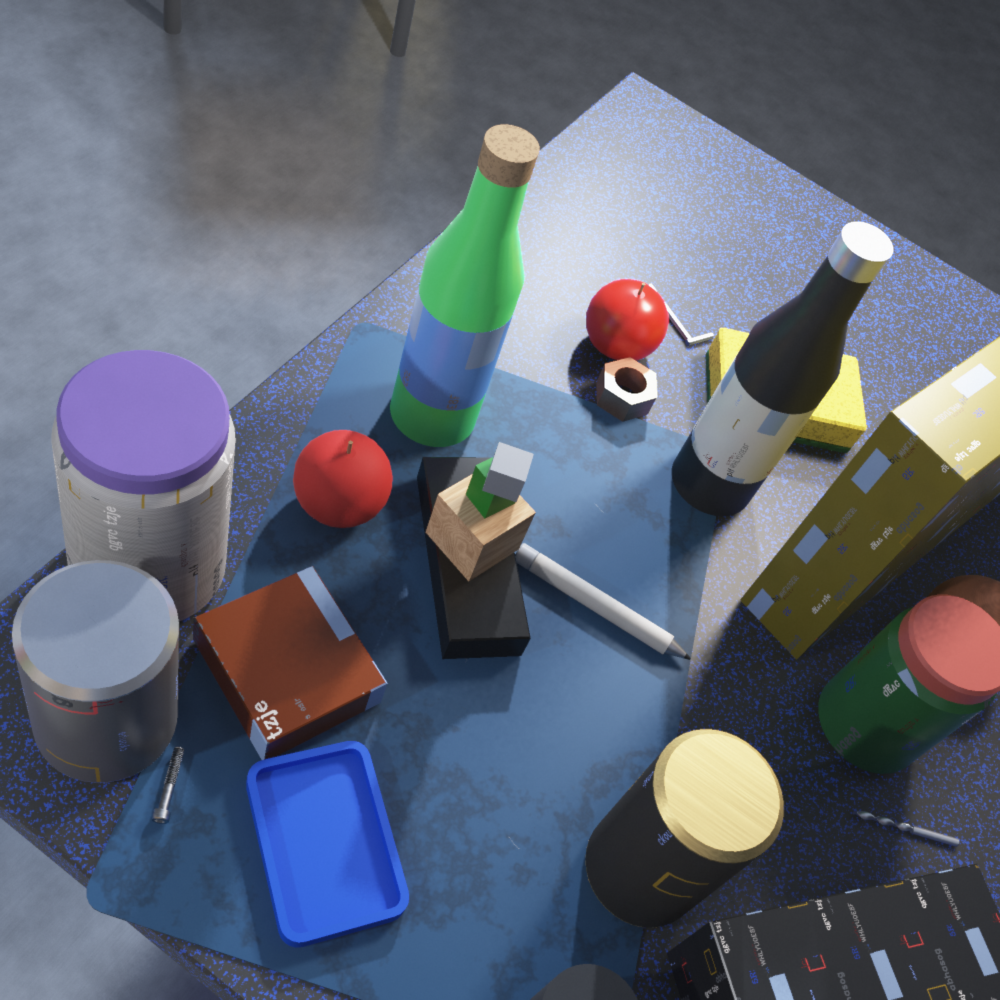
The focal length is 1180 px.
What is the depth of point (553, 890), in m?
0.64
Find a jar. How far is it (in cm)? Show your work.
Location: (913, 684)
Edge pixels: (877, 635), (951, 732)
Size in pixels = sqrt((951 - 877)^2 + (732 - 635)^2) = 122 px
Physical size: about 6.7 cm
Depth = focal length * physical size / size in pixels = 1180 * 6.7 / 122 = 64.8 cm
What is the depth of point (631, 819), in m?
0.58
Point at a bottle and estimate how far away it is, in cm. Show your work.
Location: (777, 379)
Edge pixels: (744, 343), (826, 392)
Size in pixels = sqrt((826 - 744)^2 + (392 - 343)^2) = 96 px
Physical size: about 5.7 cm
Depth = focal length * physical size / size in pixels = 1180 * 5.7 / 96 = 70.1 cm
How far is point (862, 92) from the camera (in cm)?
232.9
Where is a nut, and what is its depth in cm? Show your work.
Location: (630, 379)
Edge pixels: (600, 374), (652, 405)
Size in pixels = sqrt((652 - 600)^2 + (405 - 374)^2) = 61 px
Physical size: about 4.3 cm
Depth = focal length * physical size / size in pixels = 1180 * 4.3 / 61 = 83.2 cm
